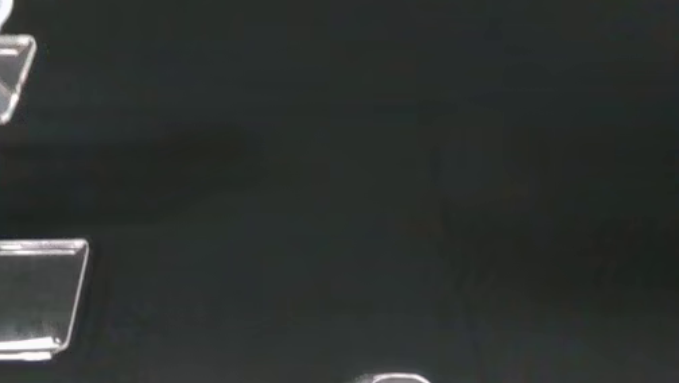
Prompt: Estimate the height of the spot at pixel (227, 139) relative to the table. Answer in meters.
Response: It's 0.000 metres up.

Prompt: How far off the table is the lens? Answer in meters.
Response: It's 0.446 metres up.

